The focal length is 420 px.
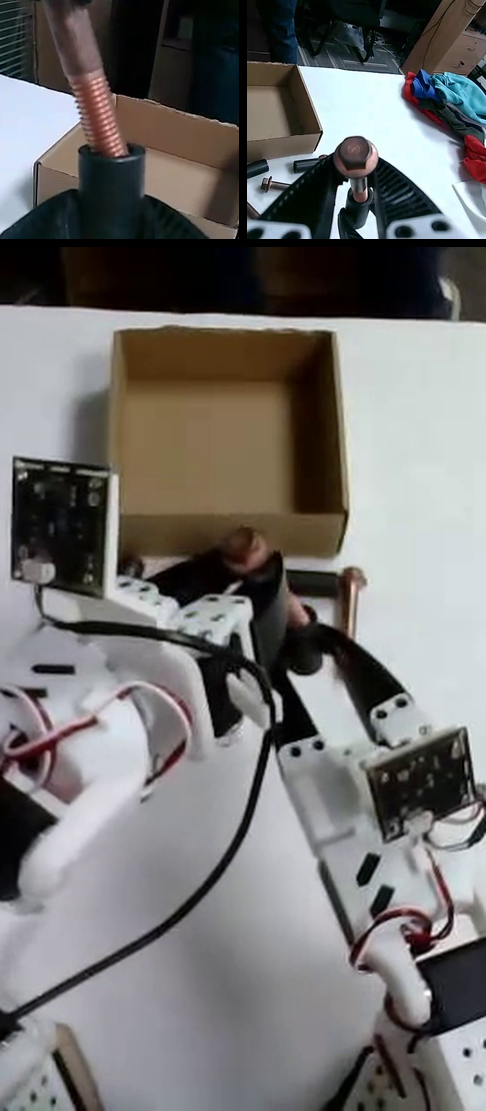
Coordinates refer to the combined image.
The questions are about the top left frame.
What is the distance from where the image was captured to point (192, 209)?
359mm

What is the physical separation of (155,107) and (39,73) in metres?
1.039

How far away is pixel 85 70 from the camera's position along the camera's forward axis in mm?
113

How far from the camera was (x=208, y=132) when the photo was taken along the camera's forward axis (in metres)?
0.423

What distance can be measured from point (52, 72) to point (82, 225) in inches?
52.36

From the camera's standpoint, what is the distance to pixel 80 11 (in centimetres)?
10.9

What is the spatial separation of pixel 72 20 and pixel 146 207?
6.0 centimetres

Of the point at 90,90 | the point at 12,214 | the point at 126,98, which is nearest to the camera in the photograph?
the point at 90,90

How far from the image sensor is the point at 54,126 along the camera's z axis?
0.453 metres

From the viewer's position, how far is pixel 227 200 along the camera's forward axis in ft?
1.246

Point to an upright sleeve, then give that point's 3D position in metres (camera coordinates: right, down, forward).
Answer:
[111,198], at (-0.002, 0.023, 0.120)

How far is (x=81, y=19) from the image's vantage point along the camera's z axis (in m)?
0.109

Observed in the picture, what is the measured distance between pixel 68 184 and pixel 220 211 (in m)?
0.141

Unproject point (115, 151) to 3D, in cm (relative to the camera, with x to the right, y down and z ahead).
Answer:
(-0.1, 0.9, 12.0)

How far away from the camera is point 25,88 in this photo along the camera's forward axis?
0.530 m

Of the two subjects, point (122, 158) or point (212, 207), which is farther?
point (212, 207)

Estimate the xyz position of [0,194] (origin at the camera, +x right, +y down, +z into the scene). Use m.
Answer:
(-0.096, 0.061, 0.338)

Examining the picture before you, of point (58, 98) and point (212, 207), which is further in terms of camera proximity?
point (58, 98)
